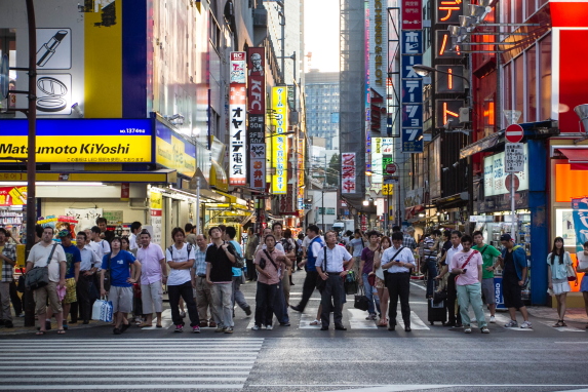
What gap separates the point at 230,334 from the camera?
15.8 meters

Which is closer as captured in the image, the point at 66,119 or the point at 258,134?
the point at 66,119

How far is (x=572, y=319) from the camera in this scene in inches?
734

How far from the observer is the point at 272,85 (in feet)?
262

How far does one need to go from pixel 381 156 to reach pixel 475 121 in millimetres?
43601

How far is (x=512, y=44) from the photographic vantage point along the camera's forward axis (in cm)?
2576

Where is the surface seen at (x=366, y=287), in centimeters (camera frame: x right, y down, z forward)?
(162, 204, 1893)

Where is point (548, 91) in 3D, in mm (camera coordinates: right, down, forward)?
(7004, -2866, 23224)

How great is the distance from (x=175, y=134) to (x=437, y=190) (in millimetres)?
23485

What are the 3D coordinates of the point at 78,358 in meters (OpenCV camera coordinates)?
(-3.03, 2.29, 12.16)

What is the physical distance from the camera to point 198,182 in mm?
23346

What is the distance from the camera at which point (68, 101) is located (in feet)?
81.6

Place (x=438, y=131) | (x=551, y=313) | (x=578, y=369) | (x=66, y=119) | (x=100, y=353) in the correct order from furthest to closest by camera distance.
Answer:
(x=438, y=131)
(x=66, y=119)
(x=551, y=313)
(x=100, y=353)
(x=578, y=369)

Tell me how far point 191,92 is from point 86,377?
84.6ft

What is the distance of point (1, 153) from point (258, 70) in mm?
28202

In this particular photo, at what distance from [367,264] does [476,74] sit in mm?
16586

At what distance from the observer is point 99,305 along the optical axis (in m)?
15.5

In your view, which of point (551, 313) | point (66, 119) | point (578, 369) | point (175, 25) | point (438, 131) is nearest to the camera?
point (578, 369)

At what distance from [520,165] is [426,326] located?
15.4 ft

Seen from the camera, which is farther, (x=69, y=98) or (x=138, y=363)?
(x=69, y=98)

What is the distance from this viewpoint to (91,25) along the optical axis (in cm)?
2498

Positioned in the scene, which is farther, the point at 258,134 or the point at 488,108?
the point at 258,134

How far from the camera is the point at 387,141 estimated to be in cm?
7763
